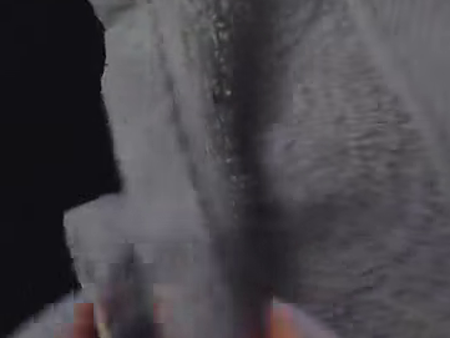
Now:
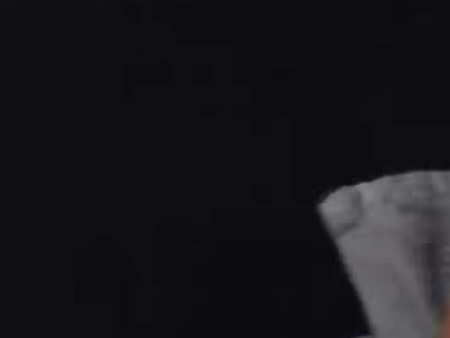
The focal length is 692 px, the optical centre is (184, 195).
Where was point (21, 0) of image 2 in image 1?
out of view
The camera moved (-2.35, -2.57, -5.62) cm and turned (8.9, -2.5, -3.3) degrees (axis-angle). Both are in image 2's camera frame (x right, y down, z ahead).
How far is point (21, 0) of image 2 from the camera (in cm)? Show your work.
Match in image 1: out of view, so can't triangulate
Depth ≈ 24.3 cm
